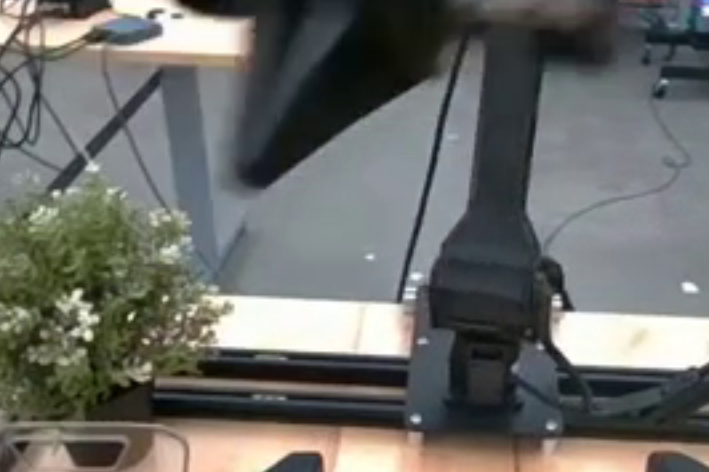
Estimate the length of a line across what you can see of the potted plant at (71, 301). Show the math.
True span: about 15.7 cm
Edges: (71, 188), (71, 420)
Apparent span = 420 - 188 = 232 px
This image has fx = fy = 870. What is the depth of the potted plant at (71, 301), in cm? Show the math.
Distance from the camera = focal length * true span / apparent span = 870 * 15.7 / 232 = 58.9 cm
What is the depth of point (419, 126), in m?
3.478
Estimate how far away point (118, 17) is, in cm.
185.2
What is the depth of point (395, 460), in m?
0.682
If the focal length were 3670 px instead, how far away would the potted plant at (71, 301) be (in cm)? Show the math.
Distance from the camera = focal length * true span / apparent span = 3670 * 15.7 / 232 = 248.4 cm
